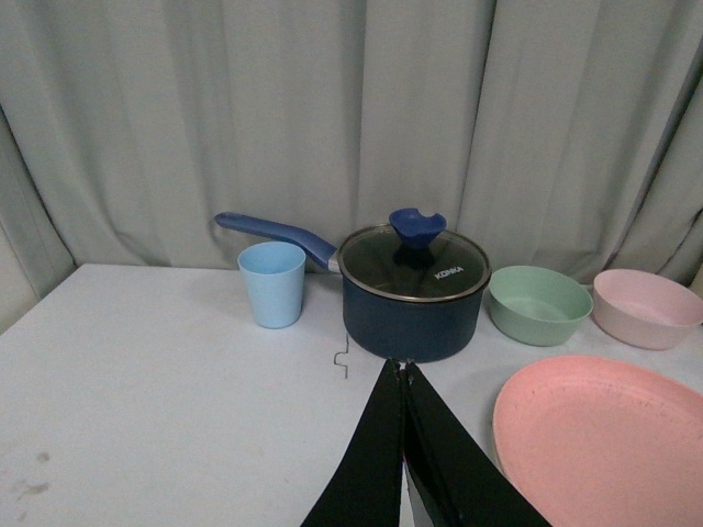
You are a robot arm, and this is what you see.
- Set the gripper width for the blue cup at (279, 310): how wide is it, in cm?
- about 6.5 cm
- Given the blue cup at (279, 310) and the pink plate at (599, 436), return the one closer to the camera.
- the pink plate
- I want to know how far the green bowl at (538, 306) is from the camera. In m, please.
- about 0.574 m
